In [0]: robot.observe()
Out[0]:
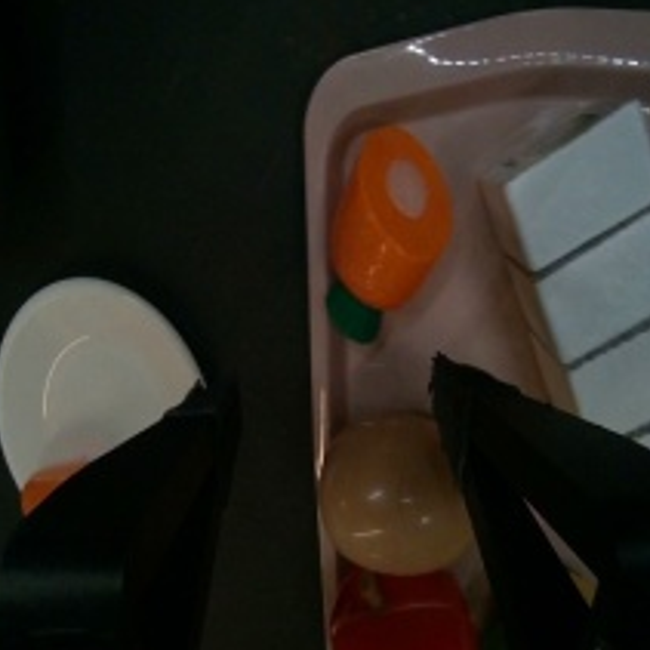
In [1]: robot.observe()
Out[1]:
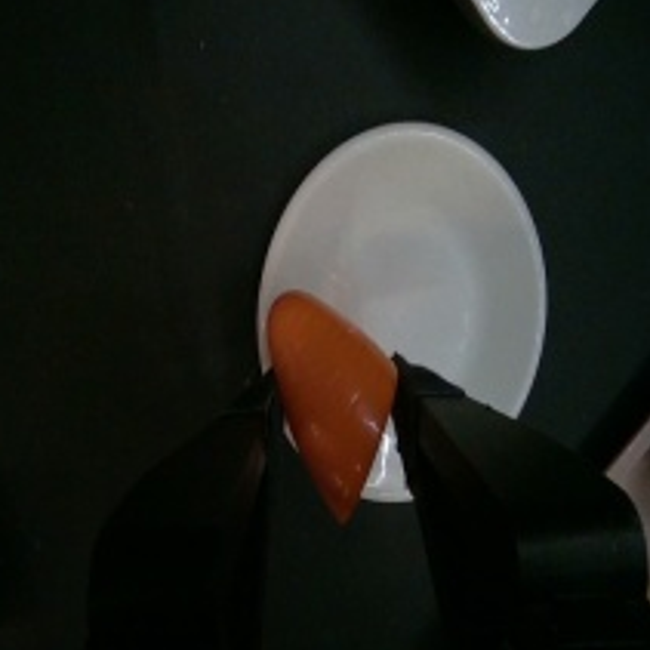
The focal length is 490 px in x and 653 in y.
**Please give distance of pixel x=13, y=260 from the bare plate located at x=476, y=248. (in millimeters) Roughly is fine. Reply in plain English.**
That's roughly 165 mm.

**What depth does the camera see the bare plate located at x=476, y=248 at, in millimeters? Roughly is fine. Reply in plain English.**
Close to 175 mm.

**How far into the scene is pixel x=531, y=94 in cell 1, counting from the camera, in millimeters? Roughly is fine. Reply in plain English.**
I'd say 178 mm.

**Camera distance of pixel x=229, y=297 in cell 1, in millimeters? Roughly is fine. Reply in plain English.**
177 mm or so.

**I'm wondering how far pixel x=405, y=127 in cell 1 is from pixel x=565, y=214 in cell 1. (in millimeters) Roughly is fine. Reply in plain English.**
Just about 70 mm.

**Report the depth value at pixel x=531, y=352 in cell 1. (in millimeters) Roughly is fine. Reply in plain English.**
179 mm, roughly.

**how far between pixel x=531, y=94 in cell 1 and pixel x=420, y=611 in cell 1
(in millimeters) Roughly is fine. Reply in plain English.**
Estimated: 162 mm.

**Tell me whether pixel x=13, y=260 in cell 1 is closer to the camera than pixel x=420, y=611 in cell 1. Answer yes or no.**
yes

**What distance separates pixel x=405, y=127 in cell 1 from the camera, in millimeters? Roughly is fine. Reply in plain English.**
Somewhere near 165 mm.

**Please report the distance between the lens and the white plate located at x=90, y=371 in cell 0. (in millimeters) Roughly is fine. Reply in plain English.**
The camera is 204 mm from the white plate located at x=90, y=371 in cell 0.

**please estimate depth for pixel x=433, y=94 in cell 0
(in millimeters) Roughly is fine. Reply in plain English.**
Close to 156 mm.

